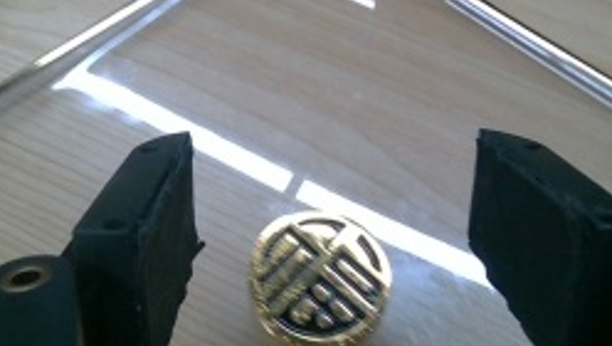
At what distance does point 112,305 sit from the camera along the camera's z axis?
0.07 meters

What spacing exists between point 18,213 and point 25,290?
113mm

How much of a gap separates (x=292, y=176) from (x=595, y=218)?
0.355 ft

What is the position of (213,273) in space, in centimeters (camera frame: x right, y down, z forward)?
(-2.7, 2.9, 15.6)

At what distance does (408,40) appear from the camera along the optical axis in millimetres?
200

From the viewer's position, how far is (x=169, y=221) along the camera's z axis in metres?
0.08

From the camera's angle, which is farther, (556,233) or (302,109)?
(302,109)

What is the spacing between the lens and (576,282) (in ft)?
0.24

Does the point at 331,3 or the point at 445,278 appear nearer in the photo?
the point at 445,278

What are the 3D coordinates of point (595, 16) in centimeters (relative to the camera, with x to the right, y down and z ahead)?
(11.4, -6.2, 20.9)

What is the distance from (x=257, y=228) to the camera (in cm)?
16.3

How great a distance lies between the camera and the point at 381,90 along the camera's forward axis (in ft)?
0.62

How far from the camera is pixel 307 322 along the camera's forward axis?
12.9cm

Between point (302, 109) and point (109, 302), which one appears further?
point (302, 109)

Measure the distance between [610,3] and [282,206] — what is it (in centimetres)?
15.7

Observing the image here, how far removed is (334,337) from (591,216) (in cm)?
7.2

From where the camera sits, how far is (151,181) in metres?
0.08

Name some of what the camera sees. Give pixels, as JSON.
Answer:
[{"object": "clear tray", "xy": [556, 58]}]
